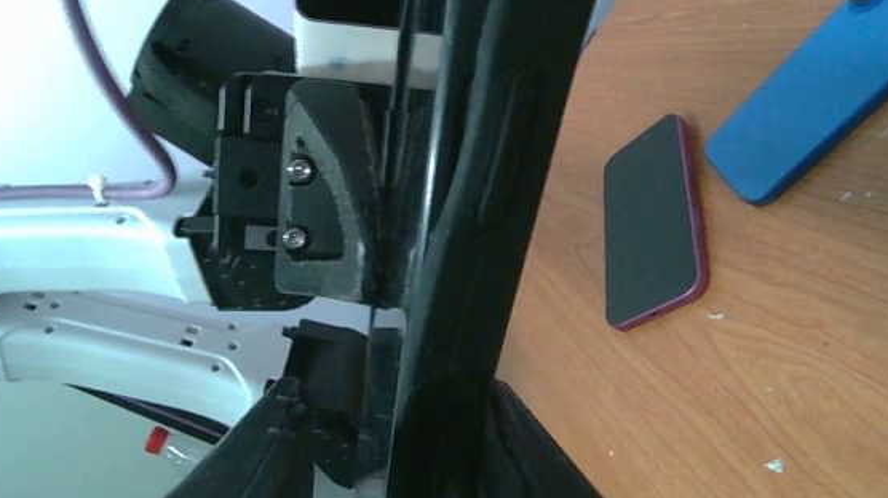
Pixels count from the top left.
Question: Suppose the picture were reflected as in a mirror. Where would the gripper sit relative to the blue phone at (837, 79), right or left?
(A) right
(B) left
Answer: A

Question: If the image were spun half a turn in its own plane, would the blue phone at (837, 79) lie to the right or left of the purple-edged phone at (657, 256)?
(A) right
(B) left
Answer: B

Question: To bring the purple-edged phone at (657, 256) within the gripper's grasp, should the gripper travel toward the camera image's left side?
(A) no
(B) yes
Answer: A

